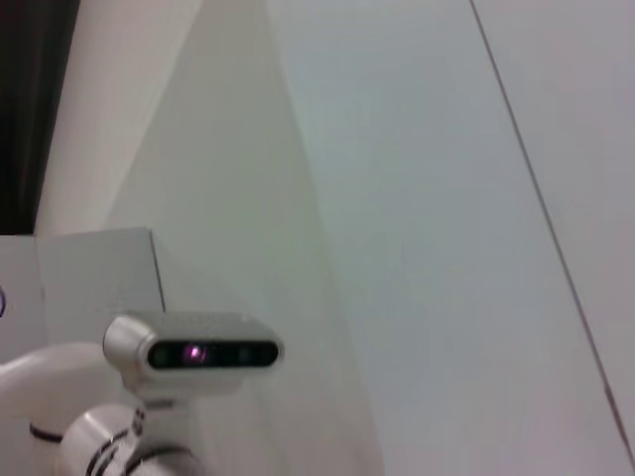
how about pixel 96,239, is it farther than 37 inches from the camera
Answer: yes
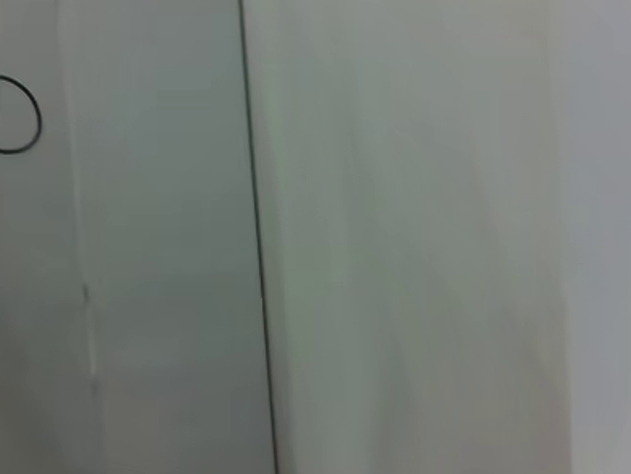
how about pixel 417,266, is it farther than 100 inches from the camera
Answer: no
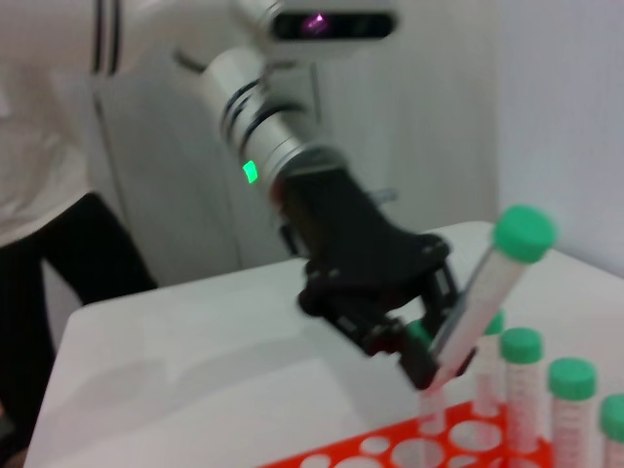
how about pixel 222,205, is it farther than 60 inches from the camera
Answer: yes
